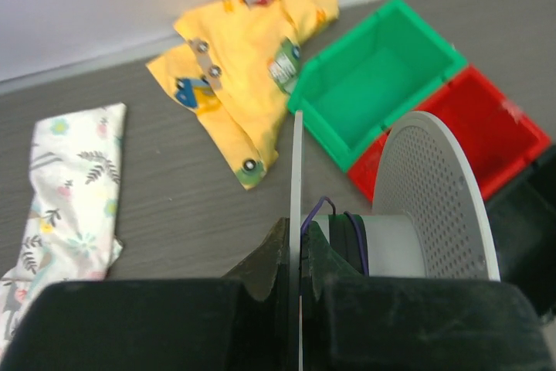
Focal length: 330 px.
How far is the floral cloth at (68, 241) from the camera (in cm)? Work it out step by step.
True size ≈ 13.1 cm
Endpoints: (26, 228), (117, 257)
Size in pixels = √((117 − 26)² + (257 − 228)²) = 96 px
Depth = focal length × true size / size in pixels = 330 × 13.1 / 96 = 45.0 cm
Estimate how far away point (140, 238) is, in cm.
44.8
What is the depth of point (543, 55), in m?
0.447
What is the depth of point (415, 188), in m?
0.174
